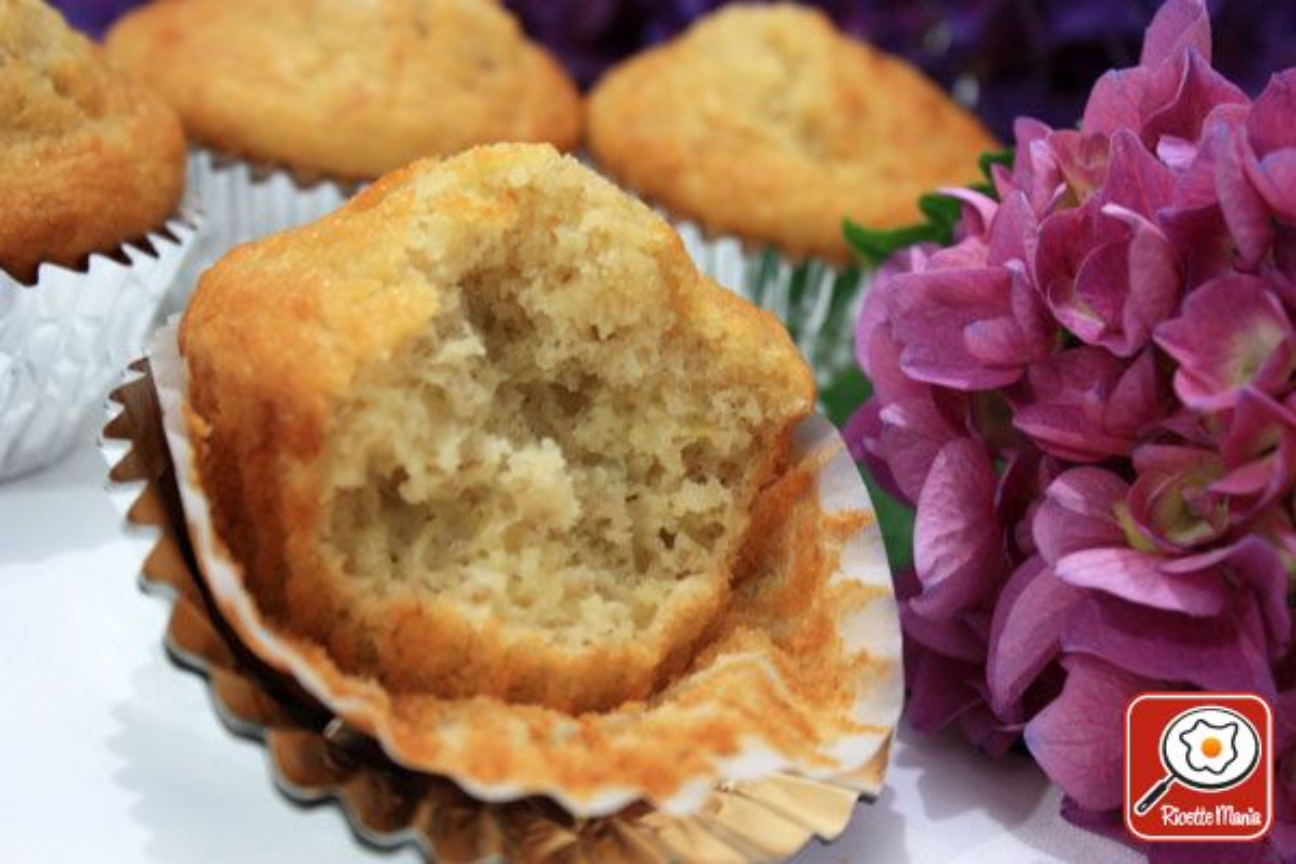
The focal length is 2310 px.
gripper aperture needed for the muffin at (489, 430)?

6.1 centimetres

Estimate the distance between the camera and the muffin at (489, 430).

24.3 centimetres

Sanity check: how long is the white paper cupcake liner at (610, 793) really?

7.2 centimetres

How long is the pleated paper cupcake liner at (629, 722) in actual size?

6.8 centimetres

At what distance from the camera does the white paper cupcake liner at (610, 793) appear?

22.0 centimetres

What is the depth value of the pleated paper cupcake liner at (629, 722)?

23.4 centimetres

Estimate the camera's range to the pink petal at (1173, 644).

23.5 centimetres

